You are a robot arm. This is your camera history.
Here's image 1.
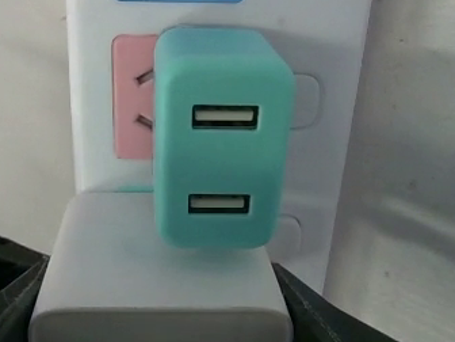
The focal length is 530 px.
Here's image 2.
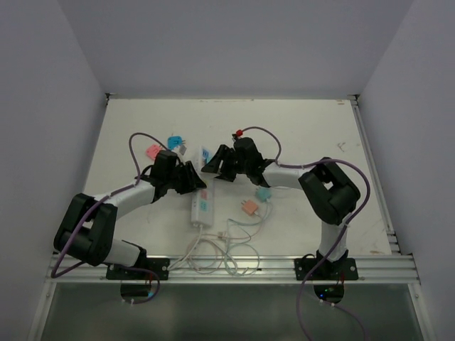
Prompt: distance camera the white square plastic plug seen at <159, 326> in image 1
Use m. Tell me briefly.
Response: 0.097 metres, roughly.

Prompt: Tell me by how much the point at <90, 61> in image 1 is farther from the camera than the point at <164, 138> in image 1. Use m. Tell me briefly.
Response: It's 0.031 metres farther away.

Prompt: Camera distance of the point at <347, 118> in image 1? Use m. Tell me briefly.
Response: About 0.147 metres from the camera.

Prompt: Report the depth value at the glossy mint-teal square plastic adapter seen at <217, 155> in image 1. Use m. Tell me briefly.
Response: Estimated at 0.101 metres.

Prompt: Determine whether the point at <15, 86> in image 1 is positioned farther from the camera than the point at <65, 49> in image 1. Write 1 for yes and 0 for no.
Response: 1

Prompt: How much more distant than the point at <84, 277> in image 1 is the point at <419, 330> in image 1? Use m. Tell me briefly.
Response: About 0.064 metres.

